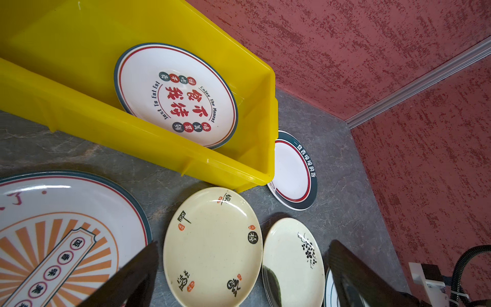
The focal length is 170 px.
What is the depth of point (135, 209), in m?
0.208
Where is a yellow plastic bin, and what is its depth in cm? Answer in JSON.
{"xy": [64, 41], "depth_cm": 24.6}
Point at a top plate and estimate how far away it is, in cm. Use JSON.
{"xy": [171, 90], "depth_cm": 29.7}
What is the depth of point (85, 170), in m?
0.211
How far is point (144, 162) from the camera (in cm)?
25.0
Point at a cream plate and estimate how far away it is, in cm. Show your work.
Location: (213, 237)
Edge pixels: (163, 247), (262, 247)
Size in the image = 262 - 163 = 99 px
True size ≈ 15.1 cm
Depth = focal length × true size / size in the image = 170 × 15.1 / 99 = 25.9 cm
